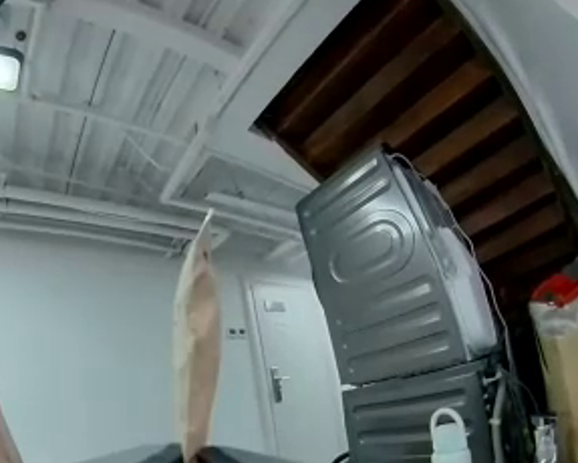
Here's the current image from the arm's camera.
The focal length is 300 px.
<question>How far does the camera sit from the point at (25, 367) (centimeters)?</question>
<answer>131.0 cm.</answer>
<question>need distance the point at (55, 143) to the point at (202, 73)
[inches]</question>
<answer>approx 42.4 in</answer>
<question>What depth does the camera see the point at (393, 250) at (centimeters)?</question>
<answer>Around 113.0 cm.</answer>
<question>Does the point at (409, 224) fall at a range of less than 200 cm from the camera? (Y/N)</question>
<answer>Y</answer>
